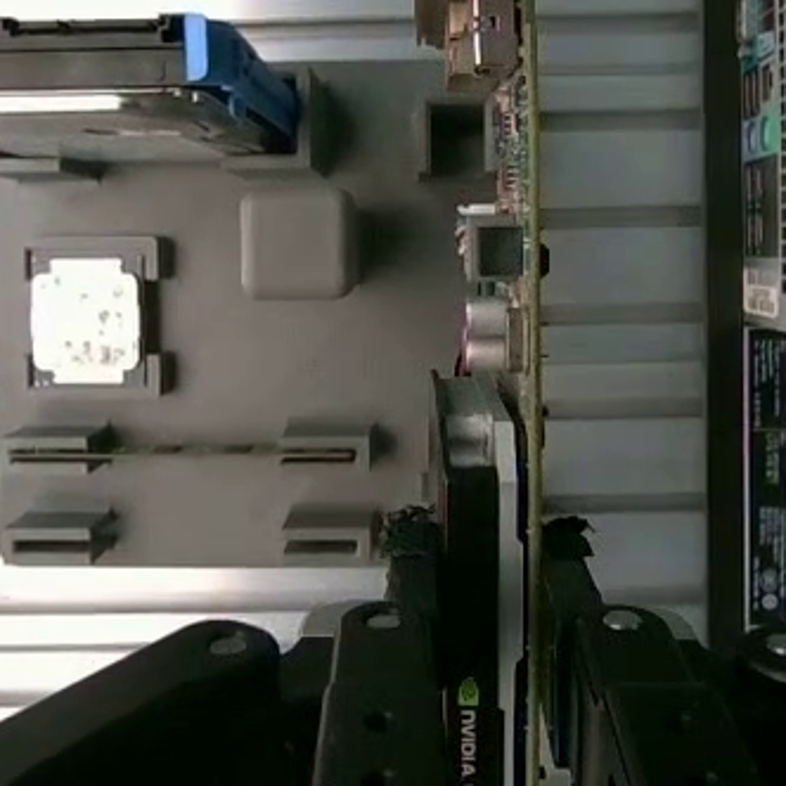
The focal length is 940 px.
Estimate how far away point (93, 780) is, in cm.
8.3
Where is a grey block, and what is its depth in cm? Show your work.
Pixel: (297, 228)
Edge pixels: (242, 242), (353, 242)
Apparent size = 353 − 242 = 111 px
Actual size ≈ 2.9 cm
Distance = focal length × actual size / apparent size = 940 × 2.9 / 111 = 24.6 cm
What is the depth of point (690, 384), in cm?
38.4
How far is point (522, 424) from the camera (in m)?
0.145
